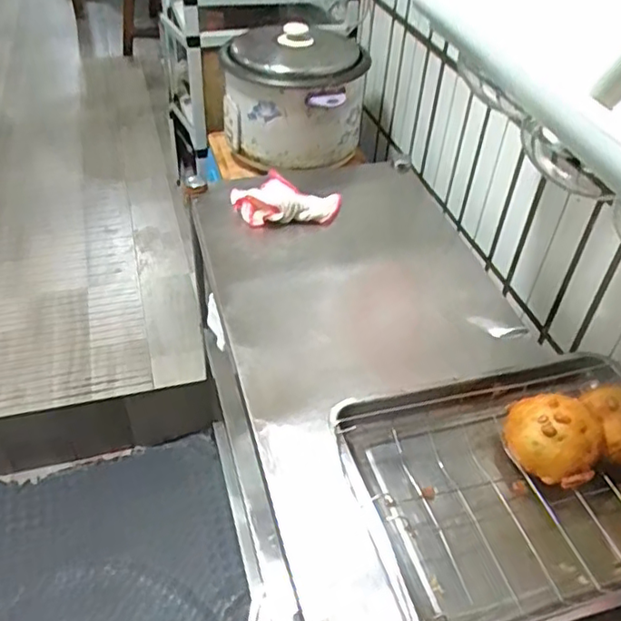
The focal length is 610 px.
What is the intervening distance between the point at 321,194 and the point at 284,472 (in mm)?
527

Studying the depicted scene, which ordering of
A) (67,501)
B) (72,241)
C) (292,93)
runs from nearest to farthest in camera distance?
1. (292,93)
2. (67,501)
3. (72,241)

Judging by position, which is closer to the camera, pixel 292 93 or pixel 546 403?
pixel 546 403

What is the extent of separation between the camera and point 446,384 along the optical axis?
76.6 centimetres

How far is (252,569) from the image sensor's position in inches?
51.72

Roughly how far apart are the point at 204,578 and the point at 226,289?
74.8 centimetres

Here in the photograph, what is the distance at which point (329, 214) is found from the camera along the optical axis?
1.066m

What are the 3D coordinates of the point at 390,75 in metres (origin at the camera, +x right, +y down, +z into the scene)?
(0.180, -0.526, 1.375)

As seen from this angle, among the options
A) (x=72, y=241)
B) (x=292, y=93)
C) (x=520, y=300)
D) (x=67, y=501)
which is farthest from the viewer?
(x=72, y=241)

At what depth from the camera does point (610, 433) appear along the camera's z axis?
0.679 m

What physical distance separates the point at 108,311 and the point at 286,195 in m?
0.792

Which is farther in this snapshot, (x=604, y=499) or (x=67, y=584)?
(x=67, y=584)

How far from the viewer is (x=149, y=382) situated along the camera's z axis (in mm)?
1445

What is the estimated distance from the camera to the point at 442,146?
1223mm

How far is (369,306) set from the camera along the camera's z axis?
3.311 ft

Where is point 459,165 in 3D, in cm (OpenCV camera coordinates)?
(27.1, -26.2, 111.2)

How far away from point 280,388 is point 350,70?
74.2 cm

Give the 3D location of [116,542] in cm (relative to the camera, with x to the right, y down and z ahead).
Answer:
(-44.2, 53.0, 140.1)

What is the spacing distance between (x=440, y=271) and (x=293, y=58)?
0.610 meters

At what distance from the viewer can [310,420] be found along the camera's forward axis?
757 millimetres

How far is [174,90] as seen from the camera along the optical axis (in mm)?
1942

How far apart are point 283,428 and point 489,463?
9.88 inches
